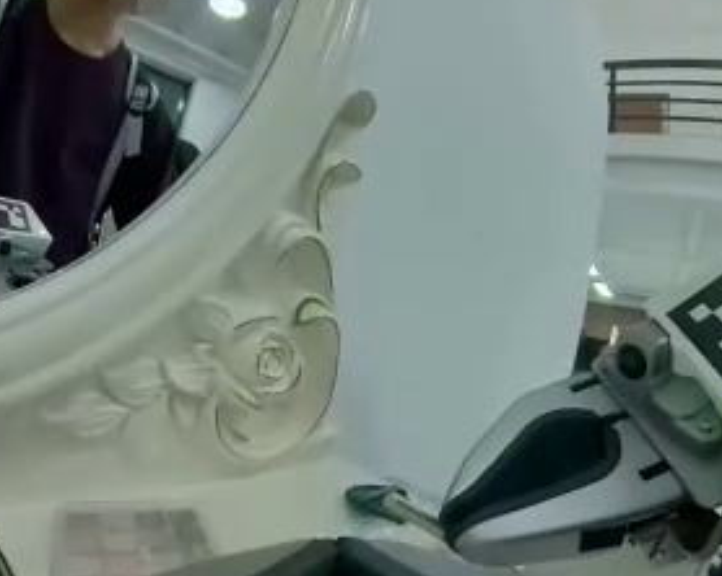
[INFO] the palette @ (128, 546) camera distance (millimetres): 152
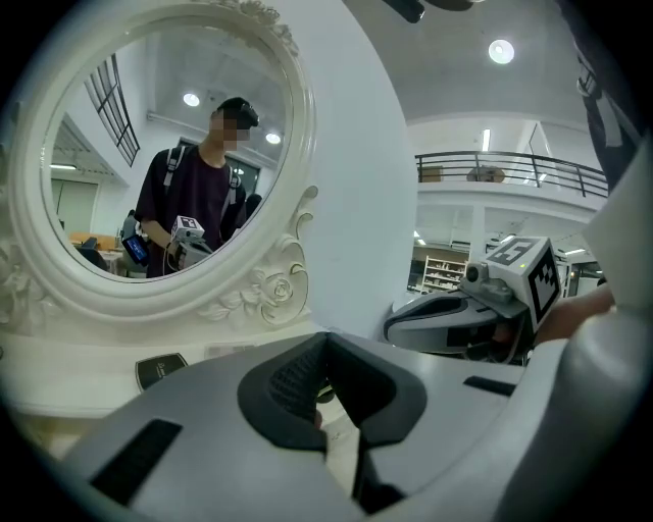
[INFO] pixel (408, 245) camera distance (millimetres): 1297
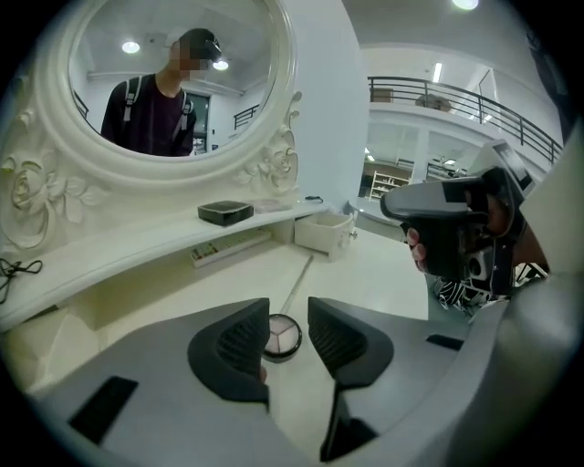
[INFO] pixel (335, 235) camera distance (millimetres): 265
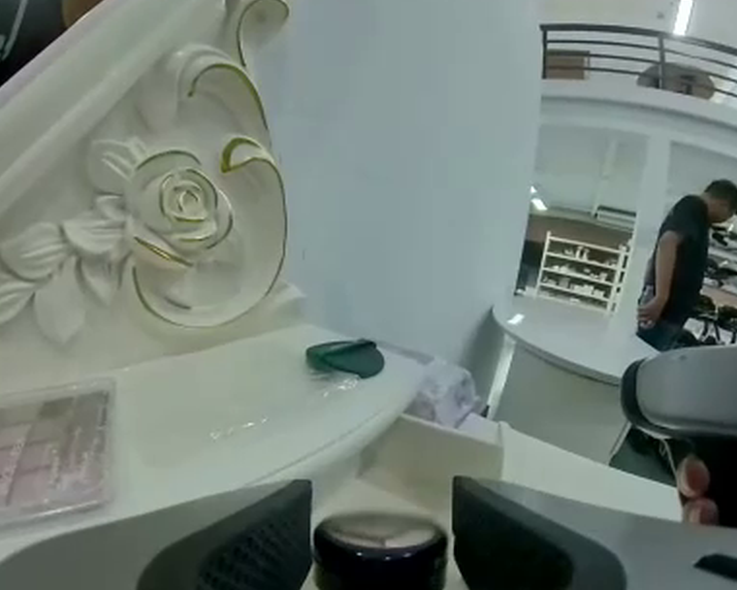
[INFO] pixel (338, 286) camera distance (millimetres): 355
